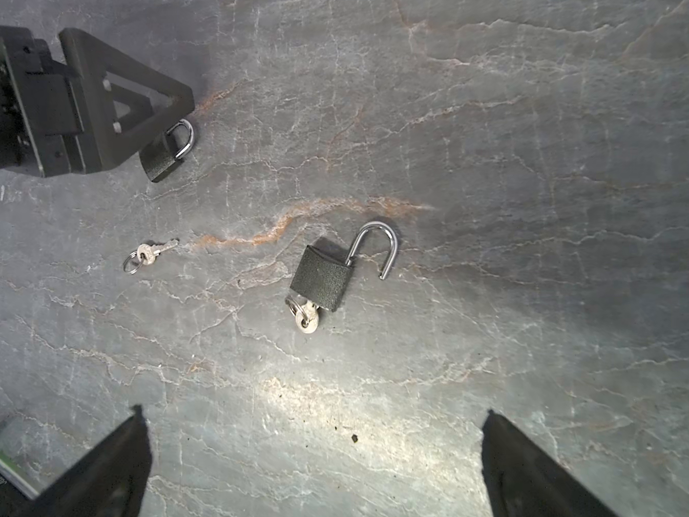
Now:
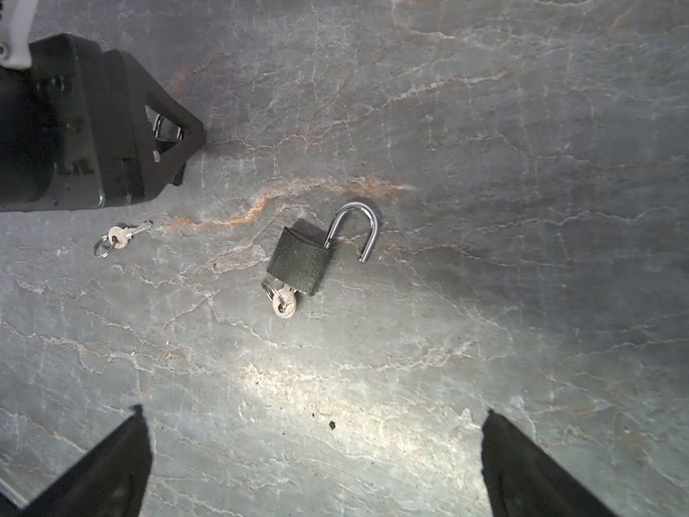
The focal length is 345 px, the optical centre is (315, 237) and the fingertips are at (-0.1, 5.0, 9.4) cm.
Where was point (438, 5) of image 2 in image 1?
[453, 34]
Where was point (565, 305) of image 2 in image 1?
[584, 323]
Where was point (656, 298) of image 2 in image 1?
[676, 316]
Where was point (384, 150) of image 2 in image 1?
[403, 171]
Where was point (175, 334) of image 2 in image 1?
[201, 348]
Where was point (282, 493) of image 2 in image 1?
[305, 505]
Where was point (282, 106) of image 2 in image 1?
[303, 129]
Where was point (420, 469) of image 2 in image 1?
[442, 483]
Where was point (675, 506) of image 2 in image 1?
out of view
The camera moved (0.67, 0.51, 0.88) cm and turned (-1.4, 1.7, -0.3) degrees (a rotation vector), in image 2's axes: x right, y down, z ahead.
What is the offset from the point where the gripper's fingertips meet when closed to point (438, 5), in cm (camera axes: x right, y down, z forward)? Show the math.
Same point in image 1: (453, 34)
Lens distortion: small, but non-square pixels can throw off triangulation
Estimated depth ≈ 19.1 cm
Right of the camera ≈ 6.8 cm
Down from the camera ≈ -12.0 cm
From the fingertips = (right, down, depth) - fingertips = (6.8, -12.0, 19.1) - (-0.1, 5.0, 9.4) = (6.9, -17.0, 9.7) cm
Between the fingers? no
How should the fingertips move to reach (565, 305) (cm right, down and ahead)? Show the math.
Same point in image 1: (584, 323)
Lens distortion: small
Without the rotation = (584, 323) rotated by (1.4, -1.7, 0.3) degrees = (566, 314)
Disparity in y = 314 - 305 = 9 px, too small to triangulate
Estimated depth ≈ 16.4 cm
Right of the camera = (x - centre x) * depth / focal length = (565 - 315) * 16.4 / 345 = 11.9 cm
Down from the camera = (y - centre y) * depth / focal length = (305 - 237) * 16.4 / 345 = 3.2 cm
From the fingertips = (right, down, depth) - fingertips = (11.9, 3.2, 16.4) - (-0.1, 5.0, 9.4) = (12.0, -1.8, 7.0) cm
Between the fingers? no
